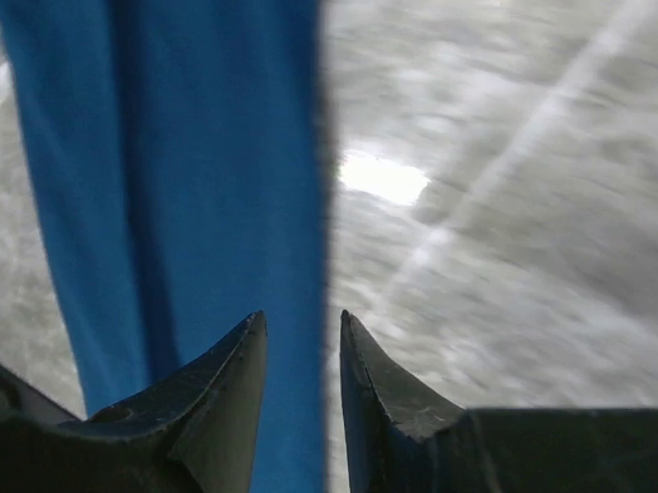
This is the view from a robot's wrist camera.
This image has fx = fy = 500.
lens-to-navy tee near (183, 154) distance ... 23.3 cm
lens-to-spot at (304, 47) distance ... 19.0 cm
farther from lens, the spot at (104, 275) or the spot at (415, 4) ... The spot at (104, 275)
the spot at (345, 177) vs the spot at (134, 324) nearer ... The spot at (345, 177)
less depth (the spot at (268, 246) vs the spot at (24, 159)) ... The spot at (268, 246)
